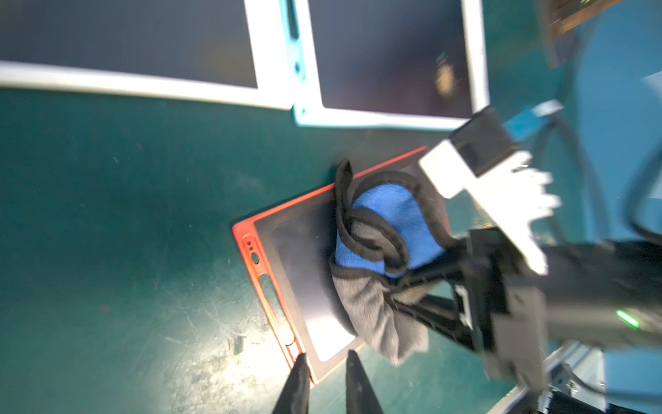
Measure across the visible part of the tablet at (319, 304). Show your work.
True size ≈ 14.1 cm
Opposite edges: (281, 205), (342, 363)
Apparent size = √((342 - 281)² + (363 - 205)²) = 169 px
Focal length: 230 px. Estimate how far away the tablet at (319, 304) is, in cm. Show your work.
Distance = focal length × true size / apparent size = 230 × 14.1 / 169 = 19.2 cm
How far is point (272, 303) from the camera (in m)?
0.179
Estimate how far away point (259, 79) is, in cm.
17.3
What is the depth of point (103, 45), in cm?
13.4
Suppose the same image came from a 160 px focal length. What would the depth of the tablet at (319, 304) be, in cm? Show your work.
Distance = focal length × true size / apparent size = 160 × 14.1 / 169 = 13.3 cm
